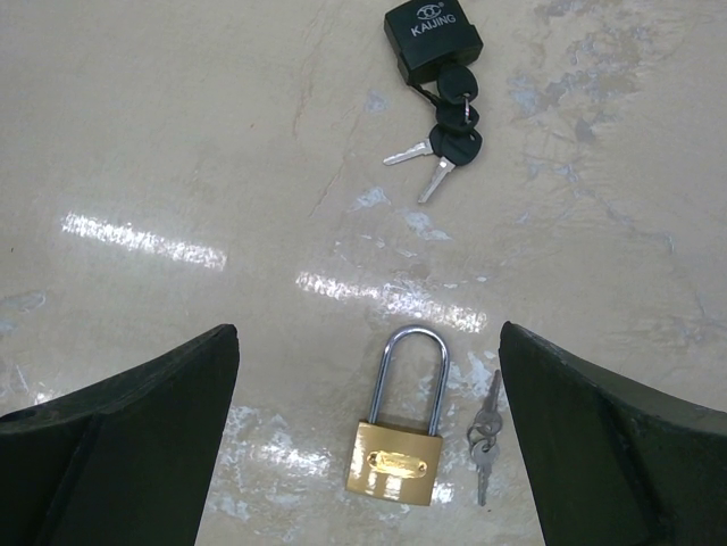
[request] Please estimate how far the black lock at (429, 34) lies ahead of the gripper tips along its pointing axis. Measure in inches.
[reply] 9.2in
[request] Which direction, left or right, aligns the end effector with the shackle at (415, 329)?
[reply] right
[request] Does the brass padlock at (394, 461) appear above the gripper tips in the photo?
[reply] nope
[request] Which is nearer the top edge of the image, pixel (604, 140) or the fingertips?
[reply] pixel (604, 140)
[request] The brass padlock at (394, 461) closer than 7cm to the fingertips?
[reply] nope
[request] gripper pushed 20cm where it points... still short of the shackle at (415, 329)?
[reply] nope
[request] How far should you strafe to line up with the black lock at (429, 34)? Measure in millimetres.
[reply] right: 39mm
